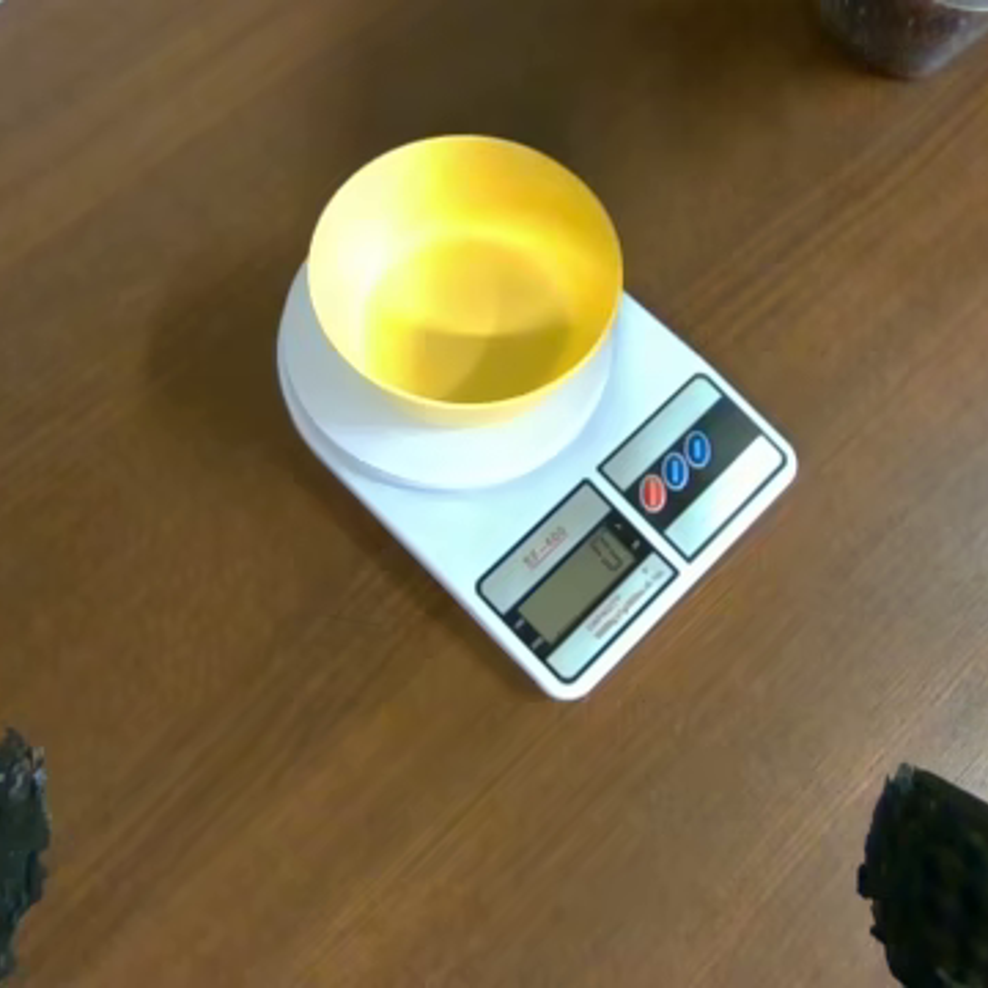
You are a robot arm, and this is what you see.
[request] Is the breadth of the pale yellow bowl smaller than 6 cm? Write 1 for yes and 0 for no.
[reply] 0
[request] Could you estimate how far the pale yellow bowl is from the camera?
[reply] around 39.1 cm
